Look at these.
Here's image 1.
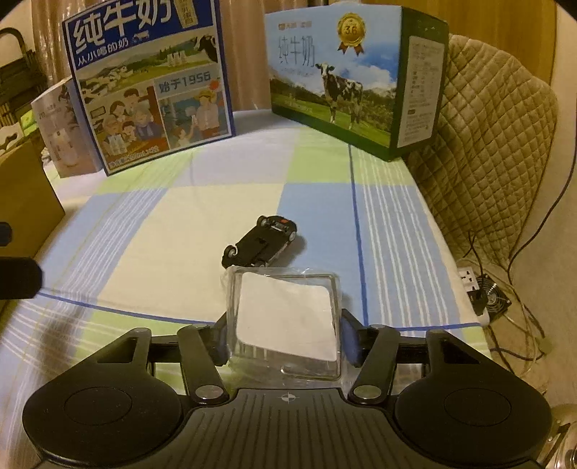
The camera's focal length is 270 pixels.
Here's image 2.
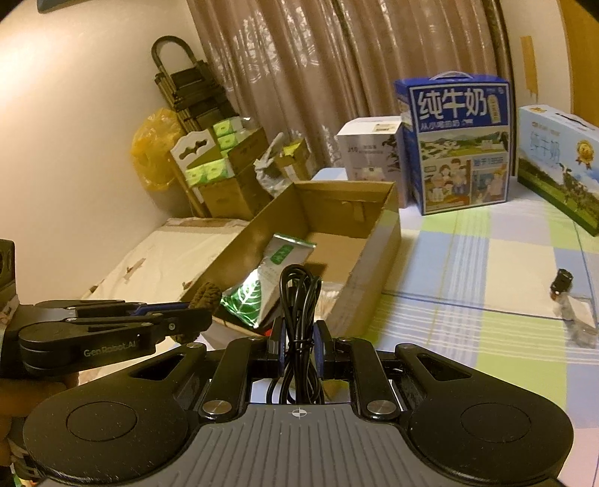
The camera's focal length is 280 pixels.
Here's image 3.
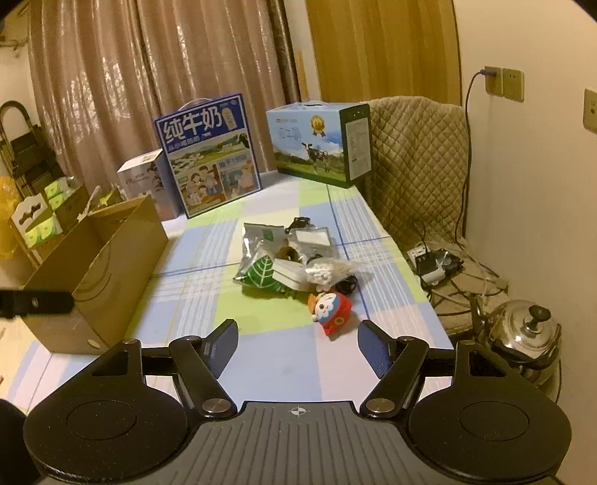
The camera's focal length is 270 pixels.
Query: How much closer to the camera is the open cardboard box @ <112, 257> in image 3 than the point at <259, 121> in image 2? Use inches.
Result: 54.3
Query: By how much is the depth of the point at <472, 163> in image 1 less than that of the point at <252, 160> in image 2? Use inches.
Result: 34.7
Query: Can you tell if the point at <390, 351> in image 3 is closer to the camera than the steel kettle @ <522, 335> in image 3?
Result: yes
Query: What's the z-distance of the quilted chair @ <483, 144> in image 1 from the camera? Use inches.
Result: 16.3
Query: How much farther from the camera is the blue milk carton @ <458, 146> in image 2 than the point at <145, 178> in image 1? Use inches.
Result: 4.4
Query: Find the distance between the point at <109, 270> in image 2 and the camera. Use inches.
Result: 55.5
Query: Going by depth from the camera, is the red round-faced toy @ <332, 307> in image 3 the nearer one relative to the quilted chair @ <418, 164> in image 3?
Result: yes
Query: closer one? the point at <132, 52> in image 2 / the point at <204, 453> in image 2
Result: point at <204, 453> in image 2
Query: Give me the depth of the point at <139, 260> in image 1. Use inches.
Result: 8.7
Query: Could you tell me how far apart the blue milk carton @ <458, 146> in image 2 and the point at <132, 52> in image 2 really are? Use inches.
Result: 74.2
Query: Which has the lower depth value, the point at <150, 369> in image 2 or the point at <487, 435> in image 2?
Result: point at <487, 435> in image 2
